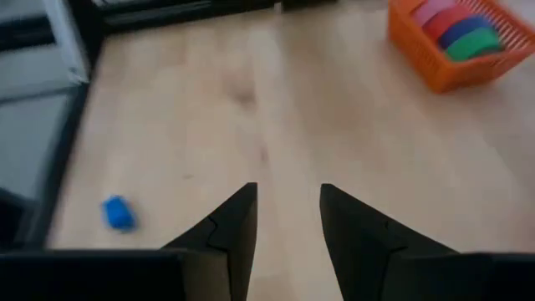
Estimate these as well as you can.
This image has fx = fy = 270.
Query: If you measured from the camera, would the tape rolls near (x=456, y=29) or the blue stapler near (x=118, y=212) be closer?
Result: The blue stapler.
